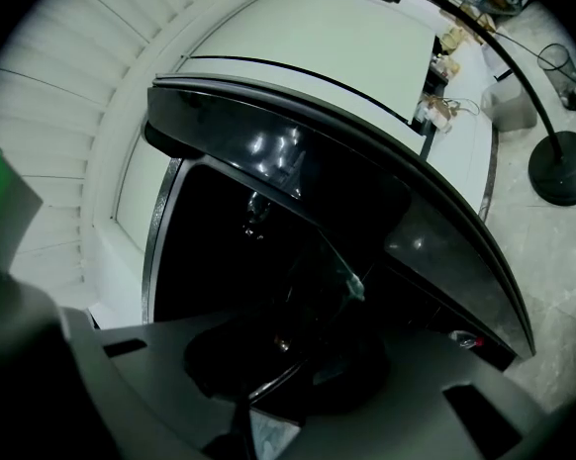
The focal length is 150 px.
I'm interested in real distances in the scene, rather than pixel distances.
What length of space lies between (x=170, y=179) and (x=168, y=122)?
0.073 meters

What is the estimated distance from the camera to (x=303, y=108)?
50 mm

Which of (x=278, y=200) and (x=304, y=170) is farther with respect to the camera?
(x=278, y=200)

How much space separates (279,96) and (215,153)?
4.9cm

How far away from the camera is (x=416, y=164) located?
4.6 cm

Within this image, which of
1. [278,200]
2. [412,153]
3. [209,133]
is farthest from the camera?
[278,200]

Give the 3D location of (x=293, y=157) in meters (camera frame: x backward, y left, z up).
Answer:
(-0.063, -0.002, 0.032)

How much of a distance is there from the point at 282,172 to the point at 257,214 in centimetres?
9.7

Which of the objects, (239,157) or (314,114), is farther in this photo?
(239,157)

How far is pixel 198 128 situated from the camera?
0.070 m

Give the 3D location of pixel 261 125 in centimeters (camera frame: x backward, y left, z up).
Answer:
(-5.8, 1.2, 4.7)

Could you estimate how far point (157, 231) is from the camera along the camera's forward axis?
5.53 inches

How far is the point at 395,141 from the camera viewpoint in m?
0.047

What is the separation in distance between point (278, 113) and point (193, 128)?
2.26 inches

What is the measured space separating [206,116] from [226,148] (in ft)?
0.073

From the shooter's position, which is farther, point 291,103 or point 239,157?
point 239,157

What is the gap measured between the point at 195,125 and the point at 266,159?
0.170 feet

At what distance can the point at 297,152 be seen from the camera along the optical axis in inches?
2.38

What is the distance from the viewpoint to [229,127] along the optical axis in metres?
0.063

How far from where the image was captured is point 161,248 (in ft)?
0.467

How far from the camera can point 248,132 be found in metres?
0.062

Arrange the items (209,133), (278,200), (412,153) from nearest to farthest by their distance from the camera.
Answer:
(412,153), (209,133), (278,200)

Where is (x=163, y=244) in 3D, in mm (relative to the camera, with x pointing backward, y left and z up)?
(-141, 142, -17)
